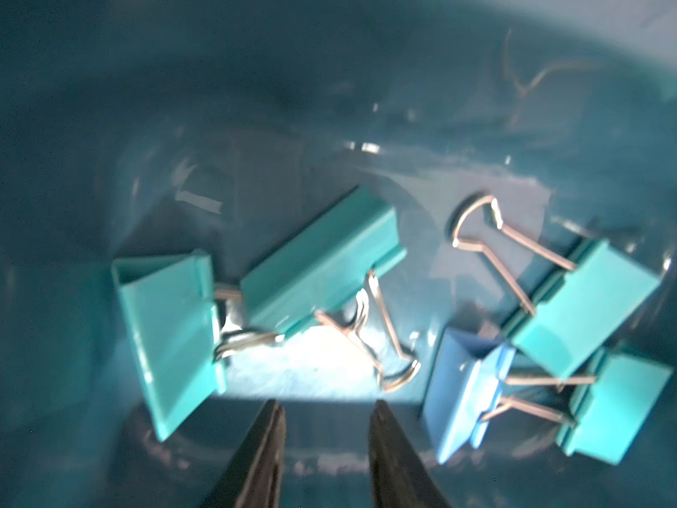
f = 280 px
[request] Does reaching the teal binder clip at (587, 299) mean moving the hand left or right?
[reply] right
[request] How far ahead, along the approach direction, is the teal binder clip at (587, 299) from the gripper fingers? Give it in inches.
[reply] 1.4
